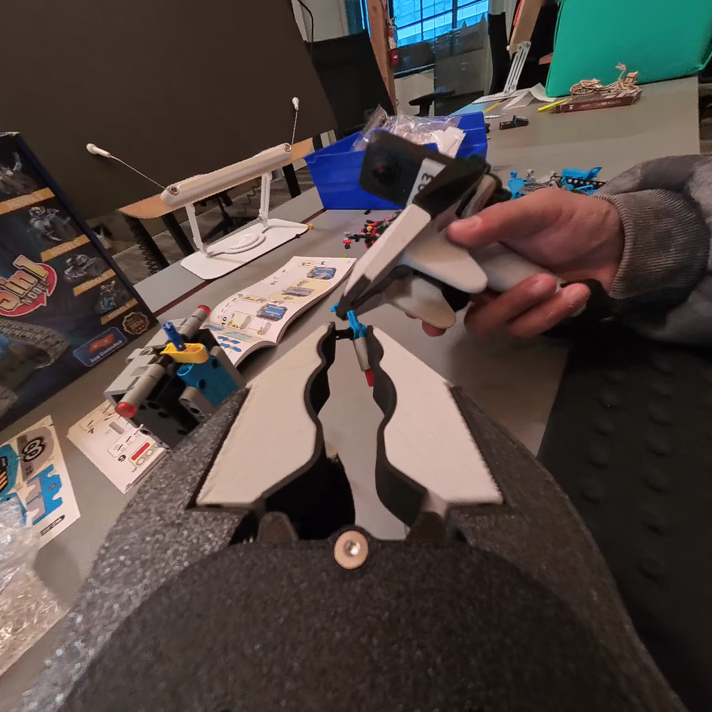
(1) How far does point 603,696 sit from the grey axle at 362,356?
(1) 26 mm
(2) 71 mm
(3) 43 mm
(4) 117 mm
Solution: 4
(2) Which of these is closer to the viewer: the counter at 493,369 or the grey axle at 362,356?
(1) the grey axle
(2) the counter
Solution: 1
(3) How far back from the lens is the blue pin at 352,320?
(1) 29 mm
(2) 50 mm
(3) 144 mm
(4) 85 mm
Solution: 3
